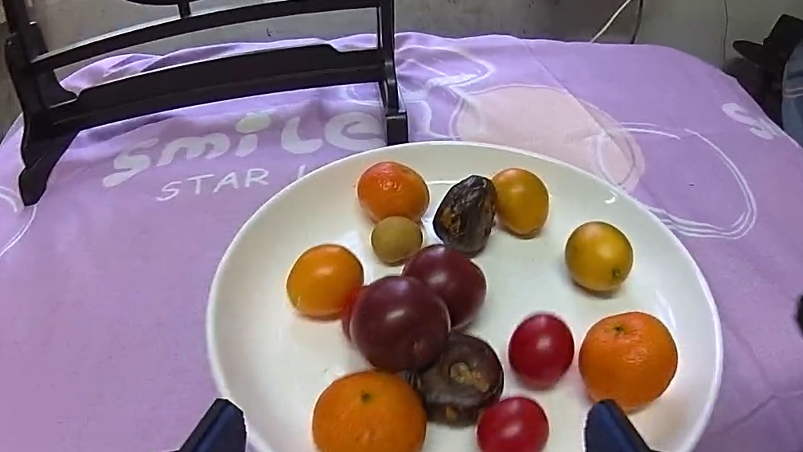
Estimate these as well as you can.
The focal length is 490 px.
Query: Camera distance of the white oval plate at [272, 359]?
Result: That's 22.5cm.
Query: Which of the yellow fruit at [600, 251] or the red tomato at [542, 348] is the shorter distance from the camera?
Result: The red tomato sits closer.
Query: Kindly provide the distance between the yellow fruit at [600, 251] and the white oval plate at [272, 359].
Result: I get 17.4cm.
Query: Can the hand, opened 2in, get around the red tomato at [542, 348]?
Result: Yep.
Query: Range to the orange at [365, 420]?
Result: Estimated at 17.1cm.
